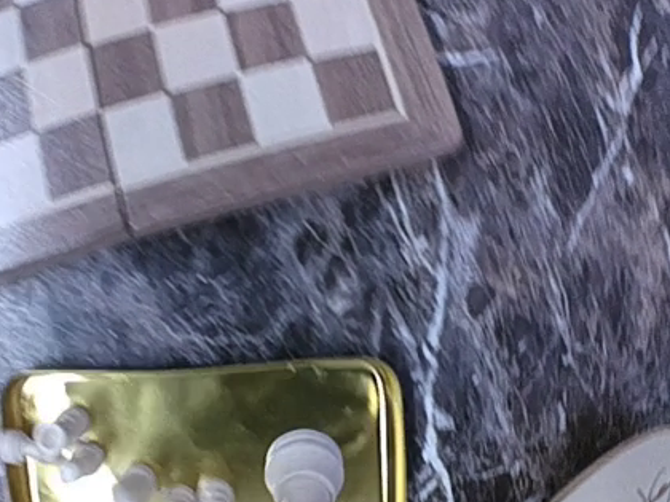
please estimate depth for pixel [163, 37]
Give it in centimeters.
about 20.5 centimeters

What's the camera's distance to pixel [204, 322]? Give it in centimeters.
about 22.8 centimeters

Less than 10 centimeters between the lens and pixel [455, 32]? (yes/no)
no

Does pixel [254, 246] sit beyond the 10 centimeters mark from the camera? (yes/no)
yes

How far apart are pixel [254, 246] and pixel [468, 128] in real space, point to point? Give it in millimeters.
about 117 millimeters

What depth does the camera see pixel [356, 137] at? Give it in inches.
about 8.6 inches

